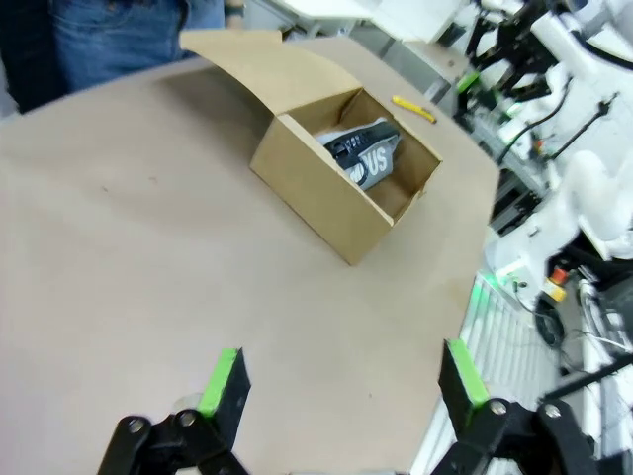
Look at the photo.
From the camera's point of view, is the spot at (x=113, y=152) or the spot at (x=210, y=439) farther away? Answer in JSON.

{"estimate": "spot at (x=113, y=152)"}

What's farther from the viewpoint: the spot at (x=497, y=174) or the spot at (x=531, y=188)? Answer in JSON.

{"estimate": "spot at (x=531, y=188)"}

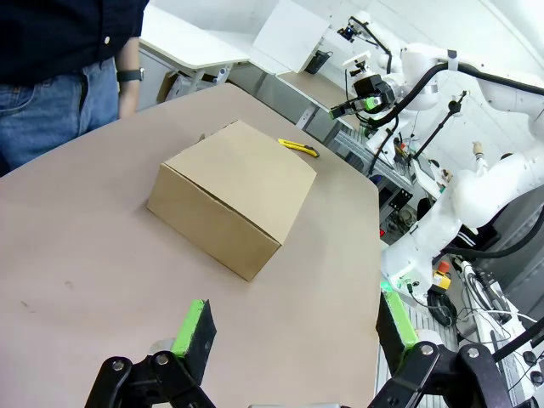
From the camera's point of view, is the spot at (x=185, y=156) or the spot at (x=448, y=372) farther away? Answer in JSON.

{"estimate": "spot at (x=185, y=156)"}

What's farther from the viewpoint: the spot at (x=201, y=252) or the spot at (x=425, y=145)? Answer in JSON.

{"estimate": "spot at (x=425, y=145)"}

